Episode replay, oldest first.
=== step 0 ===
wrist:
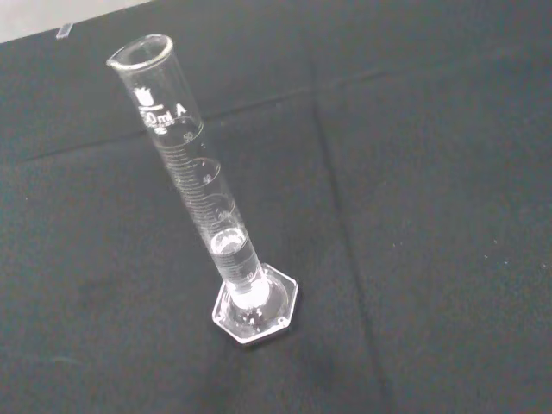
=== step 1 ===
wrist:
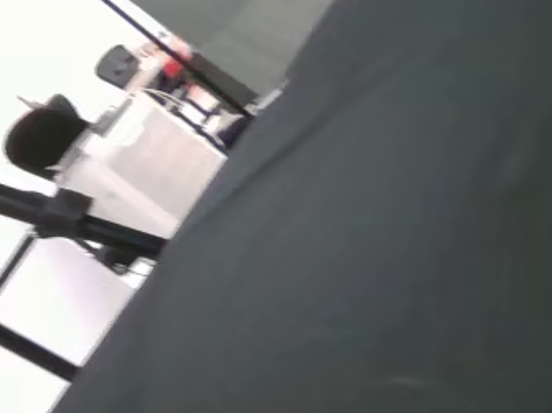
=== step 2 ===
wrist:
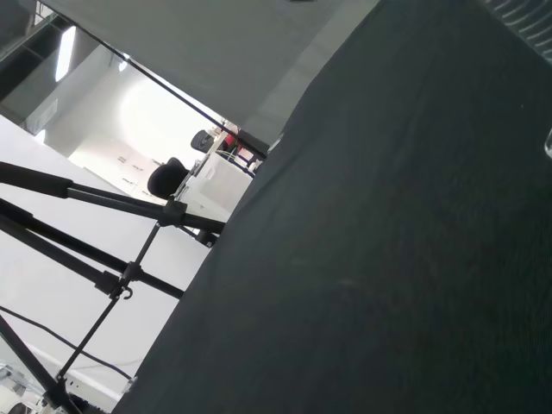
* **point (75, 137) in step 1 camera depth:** 320 cm
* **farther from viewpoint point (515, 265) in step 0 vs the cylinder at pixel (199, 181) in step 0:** point (515, 265) in step 0
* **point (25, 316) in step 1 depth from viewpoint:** 231 cm
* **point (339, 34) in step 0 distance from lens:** 61 cm
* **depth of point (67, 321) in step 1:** 234 cm
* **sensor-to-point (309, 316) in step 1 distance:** 37 cm
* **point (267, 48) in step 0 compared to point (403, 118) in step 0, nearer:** point (403, 118) in step 0
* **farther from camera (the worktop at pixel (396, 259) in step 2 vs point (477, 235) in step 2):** the worktop at pixel (396, 259) in step 2
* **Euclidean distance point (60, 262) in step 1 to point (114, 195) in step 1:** 27 cm
